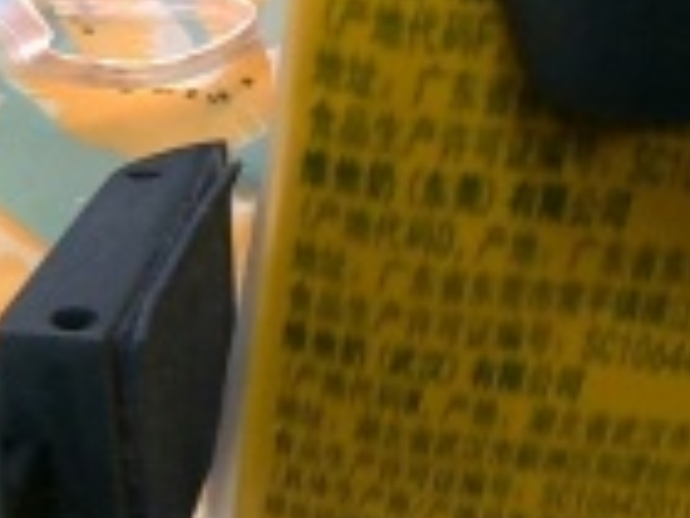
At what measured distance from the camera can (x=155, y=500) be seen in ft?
0.294

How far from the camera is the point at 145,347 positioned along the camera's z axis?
0.282 ft

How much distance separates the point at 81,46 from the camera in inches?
5.90

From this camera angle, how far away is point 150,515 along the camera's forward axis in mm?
89

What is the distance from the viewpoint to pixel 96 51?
151 millimetres

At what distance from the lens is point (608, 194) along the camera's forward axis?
0.057 meters
